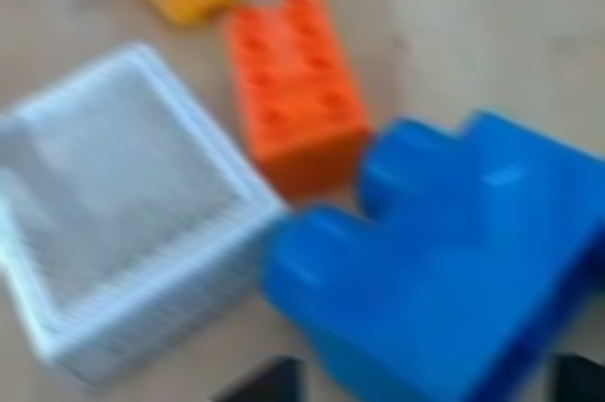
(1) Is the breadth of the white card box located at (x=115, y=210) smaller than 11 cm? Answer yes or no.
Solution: yes
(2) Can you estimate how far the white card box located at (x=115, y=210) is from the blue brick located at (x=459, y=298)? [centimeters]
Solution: 9.6 cm
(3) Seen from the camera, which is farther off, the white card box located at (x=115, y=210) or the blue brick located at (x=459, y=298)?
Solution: the white card box
